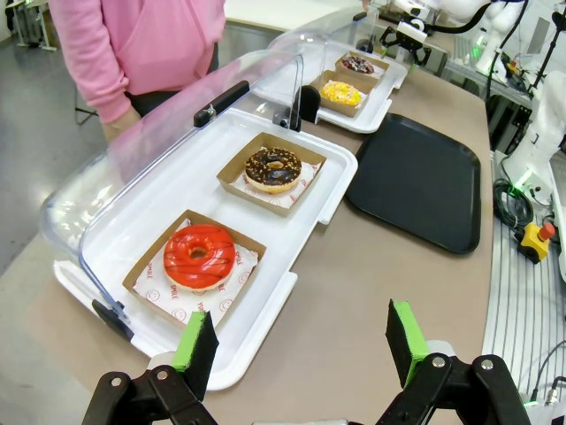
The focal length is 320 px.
> Can the hand, opened 20 cm, get around the crumb-topped chocolate donut at (274, 167)?
Yes
